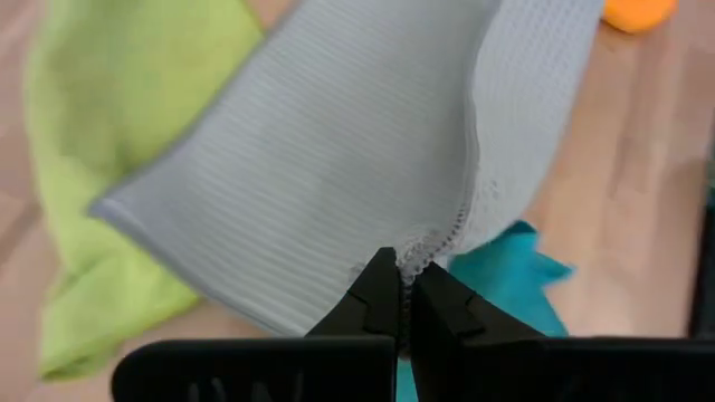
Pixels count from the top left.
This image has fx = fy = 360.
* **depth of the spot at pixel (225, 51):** 27.5cm
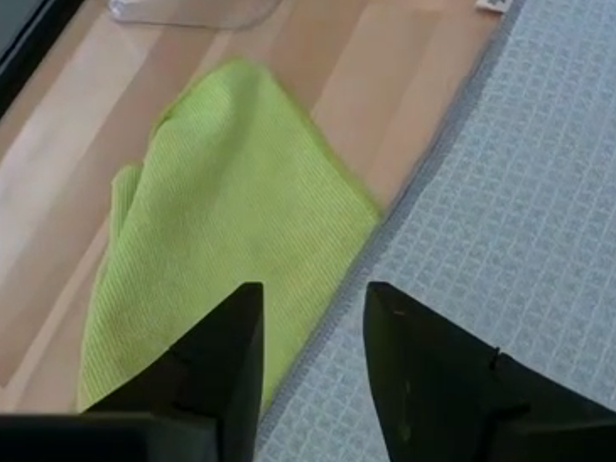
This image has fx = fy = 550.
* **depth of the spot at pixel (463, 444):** 6.7cm
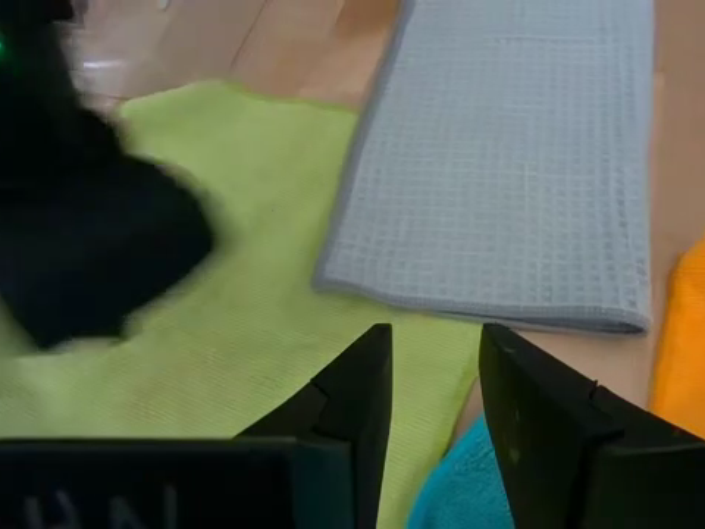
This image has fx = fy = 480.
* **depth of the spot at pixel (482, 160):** 28.4cm
